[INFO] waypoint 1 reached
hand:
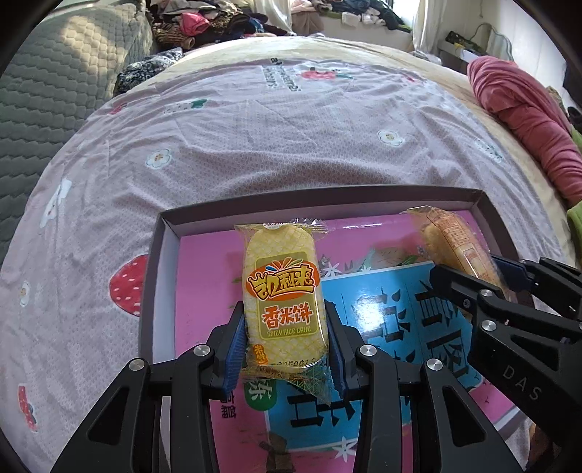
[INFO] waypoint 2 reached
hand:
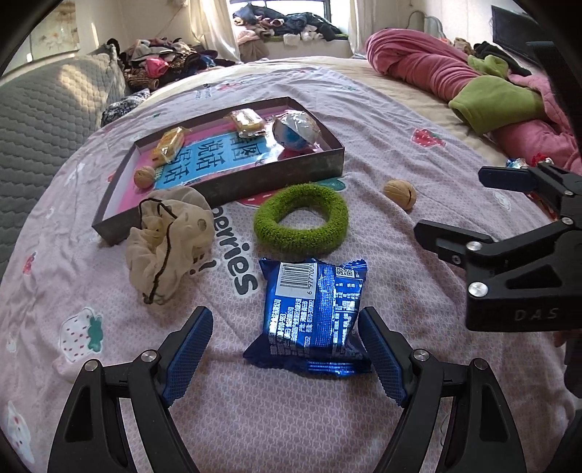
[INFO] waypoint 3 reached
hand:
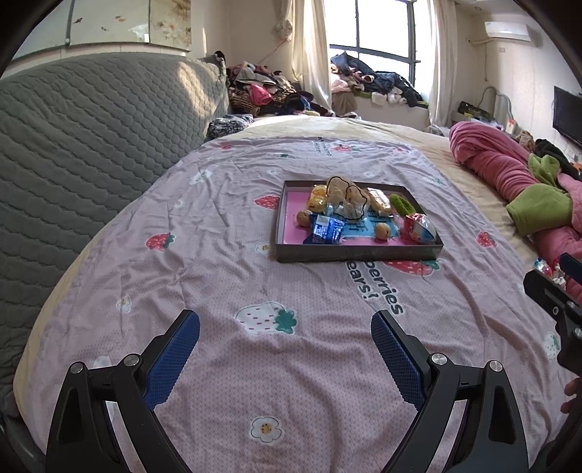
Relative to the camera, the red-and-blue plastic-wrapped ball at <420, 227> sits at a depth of 35 cm.
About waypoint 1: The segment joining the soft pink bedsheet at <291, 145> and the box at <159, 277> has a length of 17 cm.
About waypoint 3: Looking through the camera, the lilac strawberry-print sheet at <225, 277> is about 33 cm away.
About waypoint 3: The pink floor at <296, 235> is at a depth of 41 cm.
